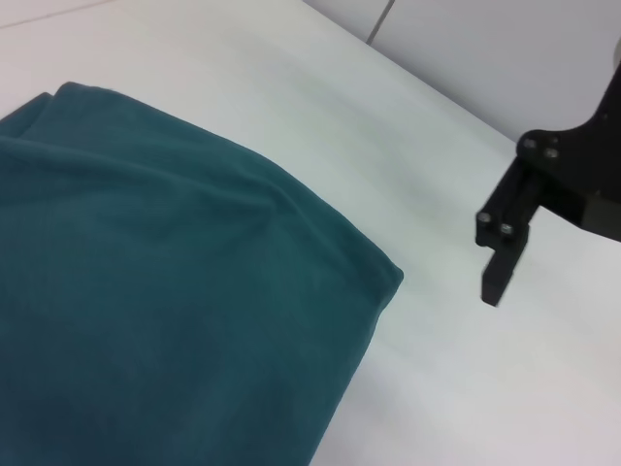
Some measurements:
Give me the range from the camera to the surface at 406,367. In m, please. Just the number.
0.368

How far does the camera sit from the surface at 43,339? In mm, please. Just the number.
273

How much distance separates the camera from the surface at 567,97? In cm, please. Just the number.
69.1

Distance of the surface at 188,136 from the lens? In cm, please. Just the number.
41.3

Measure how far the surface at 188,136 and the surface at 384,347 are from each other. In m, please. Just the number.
0.196

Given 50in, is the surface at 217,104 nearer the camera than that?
Yes.

